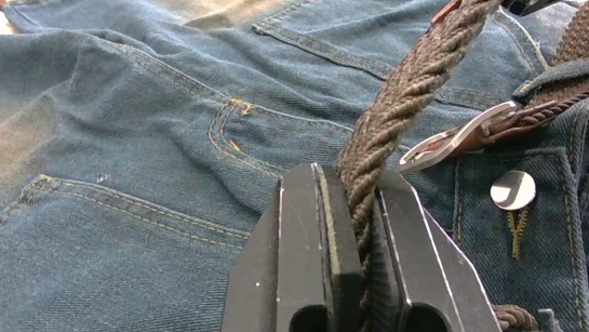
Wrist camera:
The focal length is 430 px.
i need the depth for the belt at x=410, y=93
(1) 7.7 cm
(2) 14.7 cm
1
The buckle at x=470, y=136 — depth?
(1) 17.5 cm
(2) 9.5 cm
1
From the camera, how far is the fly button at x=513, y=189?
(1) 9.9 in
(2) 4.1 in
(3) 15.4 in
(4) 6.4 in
4
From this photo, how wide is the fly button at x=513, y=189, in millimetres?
18 mm
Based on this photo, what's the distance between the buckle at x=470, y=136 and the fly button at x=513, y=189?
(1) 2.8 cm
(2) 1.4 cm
1
